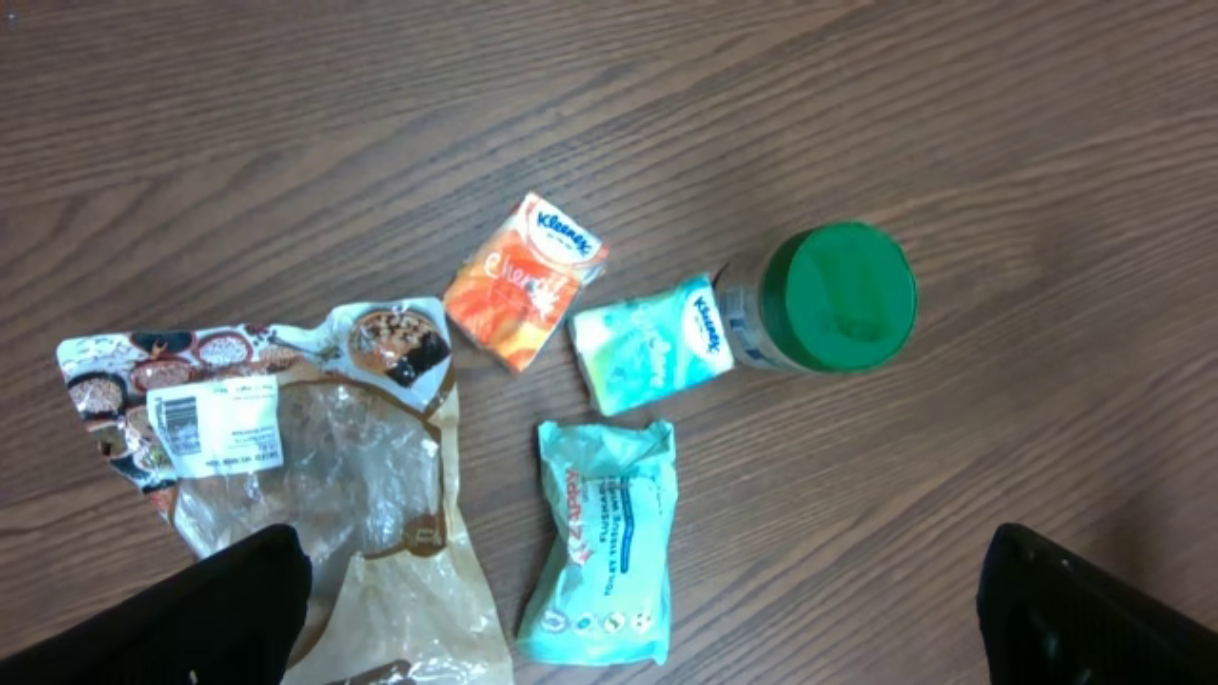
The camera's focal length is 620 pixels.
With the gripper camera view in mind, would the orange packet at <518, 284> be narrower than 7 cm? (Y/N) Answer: Y
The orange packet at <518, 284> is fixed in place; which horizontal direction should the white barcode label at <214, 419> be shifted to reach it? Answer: Right
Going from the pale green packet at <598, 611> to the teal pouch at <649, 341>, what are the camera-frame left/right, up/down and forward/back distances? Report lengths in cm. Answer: 2.5 cm to the right / 13.0 cm up / 0.3 cm forward
